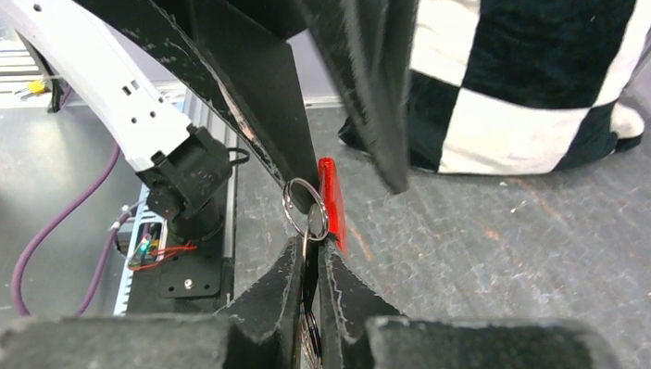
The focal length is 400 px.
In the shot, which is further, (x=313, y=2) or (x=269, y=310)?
(x=313, y=2)

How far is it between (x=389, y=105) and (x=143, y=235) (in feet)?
1.462

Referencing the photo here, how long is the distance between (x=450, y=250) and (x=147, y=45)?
45.6 cm

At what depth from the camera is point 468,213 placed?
0.546m

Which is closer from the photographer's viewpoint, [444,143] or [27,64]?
[444,143]

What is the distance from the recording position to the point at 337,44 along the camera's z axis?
0.114m

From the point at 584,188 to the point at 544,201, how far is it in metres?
0.073

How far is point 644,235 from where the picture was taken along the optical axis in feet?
1.759

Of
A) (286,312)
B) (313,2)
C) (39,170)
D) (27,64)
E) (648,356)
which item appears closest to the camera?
(286,312)

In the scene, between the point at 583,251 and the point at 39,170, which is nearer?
the point at 583,251

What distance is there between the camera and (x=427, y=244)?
511mm

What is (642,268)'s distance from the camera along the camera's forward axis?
504 millimetres

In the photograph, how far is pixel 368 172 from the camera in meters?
0.583

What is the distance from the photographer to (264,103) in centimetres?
14.3

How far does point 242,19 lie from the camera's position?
14.9cm

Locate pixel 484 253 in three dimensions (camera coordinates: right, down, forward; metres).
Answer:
(0.201, 0.087, 0.506)

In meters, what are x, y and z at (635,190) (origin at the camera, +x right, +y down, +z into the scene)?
(0.450, 0.009, 0.587)

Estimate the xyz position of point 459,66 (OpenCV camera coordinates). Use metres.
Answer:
(0.160, -0.141, 0.487)

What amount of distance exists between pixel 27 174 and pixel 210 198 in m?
0.307

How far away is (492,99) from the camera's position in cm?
49.2

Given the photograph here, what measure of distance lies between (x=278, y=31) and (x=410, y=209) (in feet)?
1.357

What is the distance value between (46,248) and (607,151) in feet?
2.551

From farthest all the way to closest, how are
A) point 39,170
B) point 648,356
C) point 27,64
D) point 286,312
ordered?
point 27,64, point 39,170, point 648,356, point 286,312
